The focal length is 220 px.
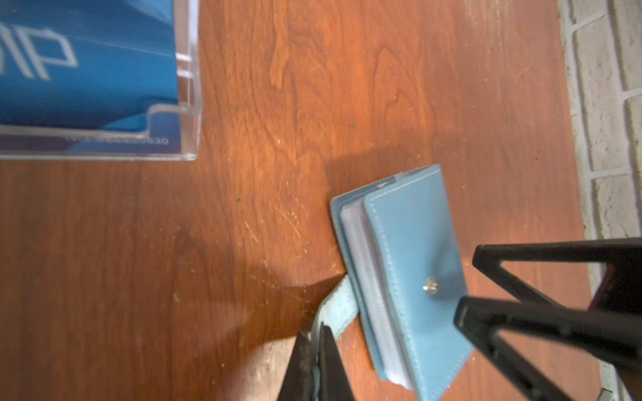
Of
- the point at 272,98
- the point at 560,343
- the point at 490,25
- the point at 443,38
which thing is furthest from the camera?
the point at 490,25

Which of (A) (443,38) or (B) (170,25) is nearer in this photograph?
(B) (170,25)

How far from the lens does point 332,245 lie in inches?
5.01

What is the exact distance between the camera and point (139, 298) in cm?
8.3

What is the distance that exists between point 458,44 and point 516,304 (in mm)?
233

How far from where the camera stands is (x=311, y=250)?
0.120 metres

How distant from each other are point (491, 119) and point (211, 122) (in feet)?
0.922

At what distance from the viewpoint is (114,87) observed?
6.4 centimetres

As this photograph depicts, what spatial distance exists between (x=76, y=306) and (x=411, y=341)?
0.133 meters

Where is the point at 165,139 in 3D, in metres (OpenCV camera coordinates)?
(-0.054, -0.023, 0.082)

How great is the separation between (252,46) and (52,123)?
3.28 inches

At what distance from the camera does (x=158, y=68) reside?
0.209 feet

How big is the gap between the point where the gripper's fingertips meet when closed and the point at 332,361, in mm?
23

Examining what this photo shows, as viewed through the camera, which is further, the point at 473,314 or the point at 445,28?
the point at 445,28

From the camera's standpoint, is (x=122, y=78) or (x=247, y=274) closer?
(x=122, y=78)

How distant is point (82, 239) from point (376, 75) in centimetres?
17.5

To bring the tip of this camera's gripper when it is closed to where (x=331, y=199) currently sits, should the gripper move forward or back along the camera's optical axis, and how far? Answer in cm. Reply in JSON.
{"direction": "forward", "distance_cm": 3.4}

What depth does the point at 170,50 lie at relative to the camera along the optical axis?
0.061 meters

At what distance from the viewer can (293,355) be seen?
76mm

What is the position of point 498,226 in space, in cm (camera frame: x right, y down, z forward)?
(19.0, 1.8, 23.3)

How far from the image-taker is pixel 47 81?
58 mm

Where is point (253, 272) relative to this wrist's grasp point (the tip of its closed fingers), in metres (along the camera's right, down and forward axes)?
(-0.027, -0.023, 0.010)

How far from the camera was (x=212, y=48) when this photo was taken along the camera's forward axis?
0.337 feet

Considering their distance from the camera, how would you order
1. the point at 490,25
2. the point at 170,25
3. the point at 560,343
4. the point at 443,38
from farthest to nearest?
the point at 490,25 → the point at 443,38 → the point at 560,343 → the point at 170,25

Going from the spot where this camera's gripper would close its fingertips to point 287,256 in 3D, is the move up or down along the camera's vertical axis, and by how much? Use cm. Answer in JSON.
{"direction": "up", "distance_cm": 2.8}

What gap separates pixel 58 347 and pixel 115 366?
1.7cm

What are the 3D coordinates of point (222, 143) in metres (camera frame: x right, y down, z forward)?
(-0.042, -0.027, 0.102)
